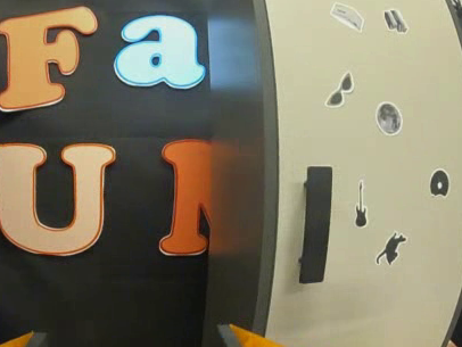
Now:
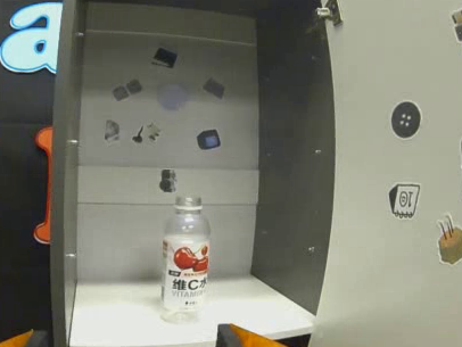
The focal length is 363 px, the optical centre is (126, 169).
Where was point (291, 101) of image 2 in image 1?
hidden
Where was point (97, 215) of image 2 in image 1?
hidden
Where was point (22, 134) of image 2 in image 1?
[147, 148]
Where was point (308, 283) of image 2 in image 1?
hidden
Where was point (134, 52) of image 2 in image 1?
hidden
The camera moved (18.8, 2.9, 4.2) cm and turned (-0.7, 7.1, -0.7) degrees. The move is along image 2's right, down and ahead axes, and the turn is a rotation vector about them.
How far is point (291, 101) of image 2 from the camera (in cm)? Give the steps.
Match in image 1: hidden, so can't triangulate
Depth ≈ 57.2 cm
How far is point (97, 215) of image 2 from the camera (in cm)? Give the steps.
Match in image 1: hidden, so can't triangulate
Depth ≈ 67.7 cm
